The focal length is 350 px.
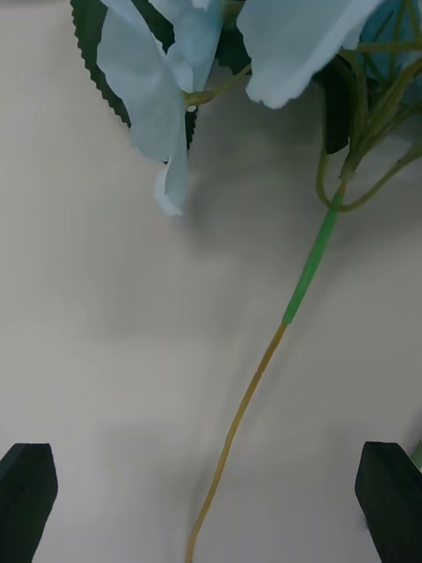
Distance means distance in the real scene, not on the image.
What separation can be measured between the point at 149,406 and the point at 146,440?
16 millimetres

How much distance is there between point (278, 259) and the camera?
148mm

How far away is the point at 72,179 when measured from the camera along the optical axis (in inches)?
5.62

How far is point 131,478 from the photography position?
0.517 feet

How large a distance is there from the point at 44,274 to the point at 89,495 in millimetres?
104

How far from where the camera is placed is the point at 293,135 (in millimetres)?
143

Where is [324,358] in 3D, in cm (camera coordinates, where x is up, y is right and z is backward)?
(-3.4, 5.2, -15.3)

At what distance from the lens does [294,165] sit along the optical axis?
0.473 ft

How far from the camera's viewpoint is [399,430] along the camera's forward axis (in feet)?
0.52

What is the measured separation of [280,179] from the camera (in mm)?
145

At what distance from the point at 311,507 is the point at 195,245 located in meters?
0.13

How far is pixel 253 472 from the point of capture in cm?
15.9

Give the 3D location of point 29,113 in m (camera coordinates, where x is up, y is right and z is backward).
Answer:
(0.069, -0.073, -0.140)

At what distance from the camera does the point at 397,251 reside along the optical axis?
0.15 meters

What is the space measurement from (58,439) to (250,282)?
0.366 ft

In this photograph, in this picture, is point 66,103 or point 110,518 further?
point 110,518

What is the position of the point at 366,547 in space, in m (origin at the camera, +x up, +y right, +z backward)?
(-0.128, 0.075, -0.164)

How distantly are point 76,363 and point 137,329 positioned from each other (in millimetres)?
31

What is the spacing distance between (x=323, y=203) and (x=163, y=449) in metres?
0.13

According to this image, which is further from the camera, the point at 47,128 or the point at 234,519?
the point at 234,519
